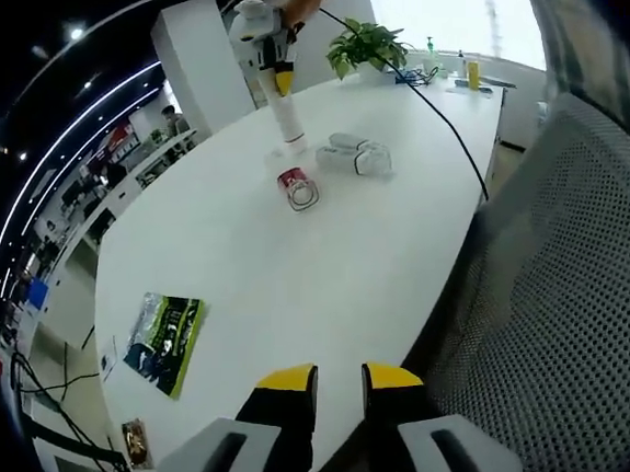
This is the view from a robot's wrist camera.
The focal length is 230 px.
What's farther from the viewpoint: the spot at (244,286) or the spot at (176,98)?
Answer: the spot at (176,98)
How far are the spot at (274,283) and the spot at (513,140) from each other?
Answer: 2529 millimetres
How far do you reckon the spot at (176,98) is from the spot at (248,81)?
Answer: 1153 millimetres
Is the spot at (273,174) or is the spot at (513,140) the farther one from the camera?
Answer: the spot at (513,140)
